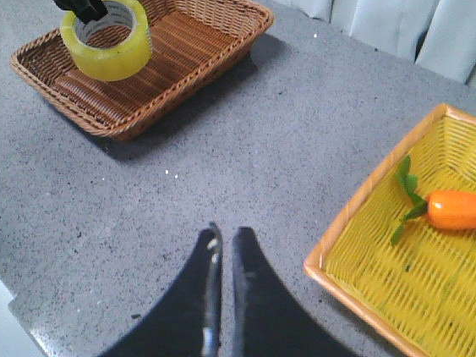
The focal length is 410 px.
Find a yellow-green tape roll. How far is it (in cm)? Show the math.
Position in the image: (120, 61)
Edge pixels: (73, 57), (145, 17)
Size in pixels = sqrt((145 - 73)^2 + (57 - 17)^2) = 82 px
Actual size: about 10.2 cm
Depth = focal length * actual size / size in pixels = 410 * 10.2 / 82 = 51.0 cm
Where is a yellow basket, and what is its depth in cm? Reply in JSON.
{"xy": [420, 289], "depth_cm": 40.8}
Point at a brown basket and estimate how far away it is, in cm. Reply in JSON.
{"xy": [205, 26], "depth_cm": 70.9}
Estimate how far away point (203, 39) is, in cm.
68.5
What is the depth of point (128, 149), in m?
0.553
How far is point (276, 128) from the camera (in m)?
0.570
